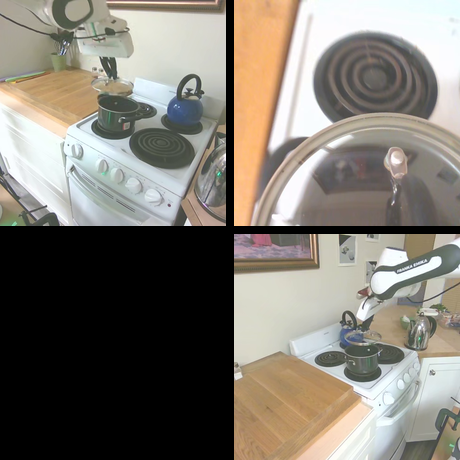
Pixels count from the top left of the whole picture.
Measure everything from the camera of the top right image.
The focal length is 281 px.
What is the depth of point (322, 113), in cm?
39.4
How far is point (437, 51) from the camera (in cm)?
45.1
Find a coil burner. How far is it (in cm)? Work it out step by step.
Location: (375, 75)
Endpoints: (314, 78), (434, 74)
Apparent span = sqrt((434 - 314)**2 + (78 - 74)**2) = 120 px
Real span ~ 18.0 cm
Depth = focal length * real span / apparent span = 281 * 18.0 / 120 = 42.1 cm
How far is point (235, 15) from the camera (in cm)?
43.4
